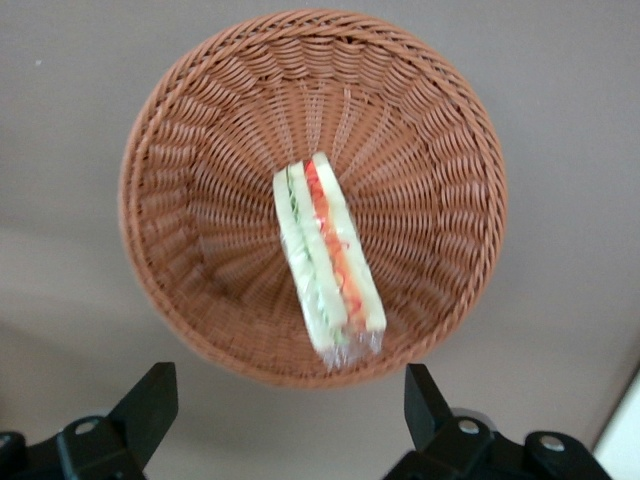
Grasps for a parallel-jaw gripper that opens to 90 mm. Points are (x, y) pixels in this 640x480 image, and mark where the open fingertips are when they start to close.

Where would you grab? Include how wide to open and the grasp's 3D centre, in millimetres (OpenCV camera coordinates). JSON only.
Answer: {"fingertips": [[280, 309], [389, 258]], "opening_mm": 82, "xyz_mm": [8, 26, 262]}

